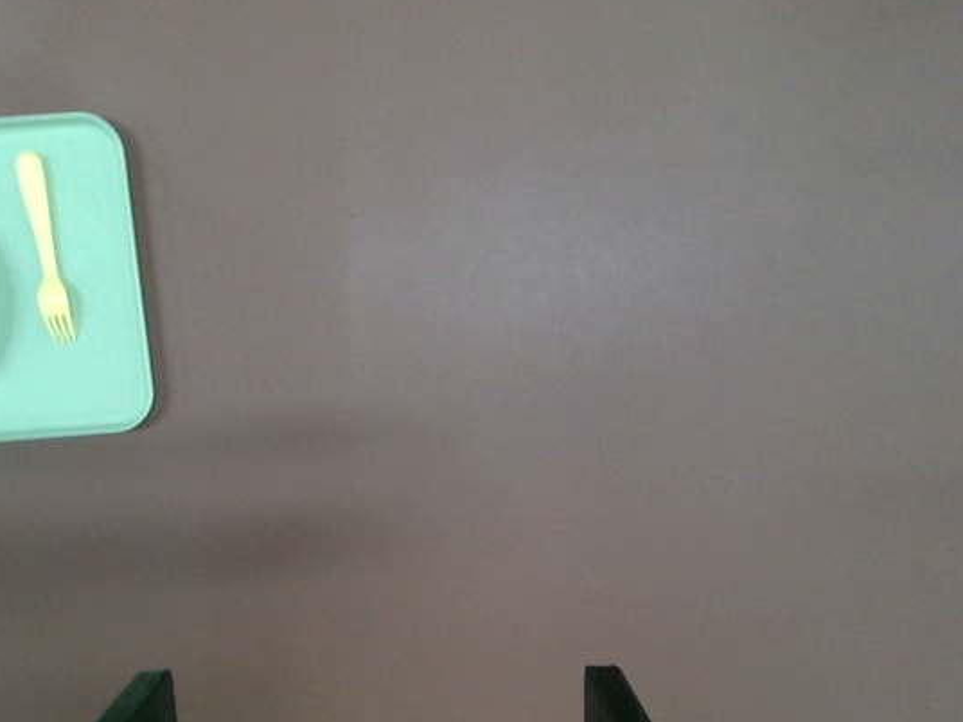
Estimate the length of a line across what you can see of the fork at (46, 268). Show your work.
True span ≈ 15.8 cm
Opposite edges: (24, 153), (61, 342)
Span in the image = √((61 - 24)² + (342 - 153)²) = 193 px
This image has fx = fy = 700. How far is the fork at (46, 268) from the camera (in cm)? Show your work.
Distance from the camera = focal length × true span / span in the image = 700 × 15.8 / 193 = 57.3 cm
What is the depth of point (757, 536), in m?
0.63
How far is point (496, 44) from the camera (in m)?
0.57
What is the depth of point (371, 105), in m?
0.58
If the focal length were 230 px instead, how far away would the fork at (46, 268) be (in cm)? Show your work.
Distance from the camera = focal length × true span / span in the image = 230 × 15.8 / 193 = 18.8 cm
